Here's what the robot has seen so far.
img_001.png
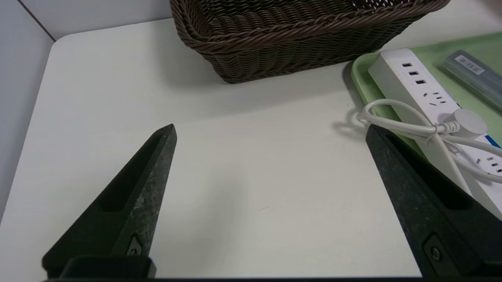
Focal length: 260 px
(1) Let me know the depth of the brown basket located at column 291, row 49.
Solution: 28.8 cm
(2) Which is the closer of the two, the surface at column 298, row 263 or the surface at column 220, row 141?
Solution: the surface at column 298, row 263
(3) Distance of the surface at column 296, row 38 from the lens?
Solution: 25.7 cm
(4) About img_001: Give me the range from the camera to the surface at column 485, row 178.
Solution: 22.1 cm
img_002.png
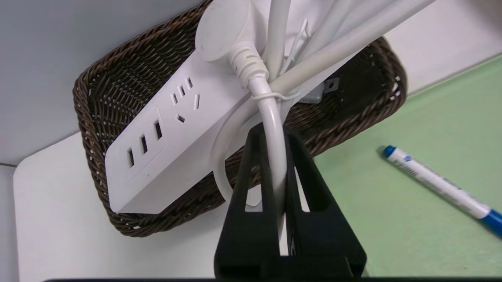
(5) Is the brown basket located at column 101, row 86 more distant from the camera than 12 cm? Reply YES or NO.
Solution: YES
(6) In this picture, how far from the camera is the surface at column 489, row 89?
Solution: 28.7 cm
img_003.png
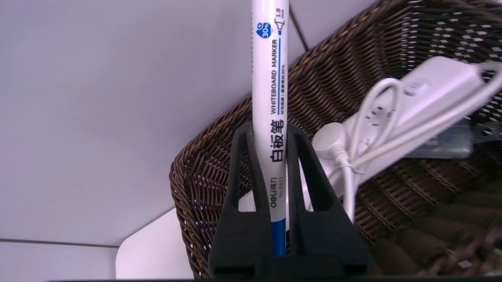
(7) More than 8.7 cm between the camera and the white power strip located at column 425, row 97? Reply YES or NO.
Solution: YES
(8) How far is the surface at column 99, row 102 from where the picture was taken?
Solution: 20.5 cm
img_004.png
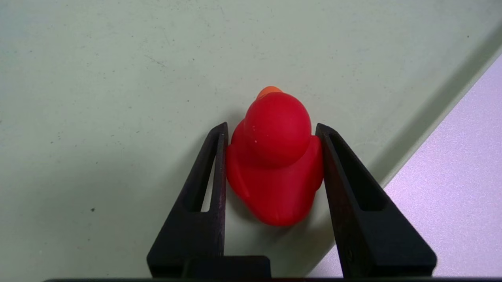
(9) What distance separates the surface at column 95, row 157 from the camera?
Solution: 12.1 cm
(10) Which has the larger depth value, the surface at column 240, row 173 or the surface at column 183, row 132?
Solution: the surface at column 183, row 132
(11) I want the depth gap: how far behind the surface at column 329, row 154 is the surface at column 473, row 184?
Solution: 3.6 cm
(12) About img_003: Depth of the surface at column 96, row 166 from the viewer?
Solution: 26.0 cm
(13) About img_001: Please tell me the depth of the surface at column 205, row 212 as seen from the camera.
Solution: 26.5 cm
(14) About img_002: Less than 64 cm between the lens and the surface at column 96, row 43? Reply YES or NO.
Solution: YES
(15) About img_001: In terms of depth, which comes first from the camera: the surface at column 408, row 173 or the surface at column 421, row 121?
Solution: the surface at column 408, row 173
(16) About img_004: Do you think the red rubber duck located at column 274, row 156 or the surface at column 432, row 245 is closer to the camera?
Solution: the red rubber duck located at column 274, row 156
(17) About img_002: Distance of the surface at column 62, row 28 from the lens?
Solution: 24.2 cm
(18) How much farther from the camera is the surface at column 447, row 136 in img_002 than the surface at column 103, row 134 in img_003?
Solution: 5.1 cm
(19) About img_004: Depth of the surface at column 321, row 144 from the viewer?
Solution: 10.8 cm
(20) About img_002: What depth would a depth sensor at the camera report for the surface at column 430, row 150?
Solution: 28.2 cm
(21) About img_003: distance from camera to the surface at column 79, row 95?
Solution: 19.4 cm
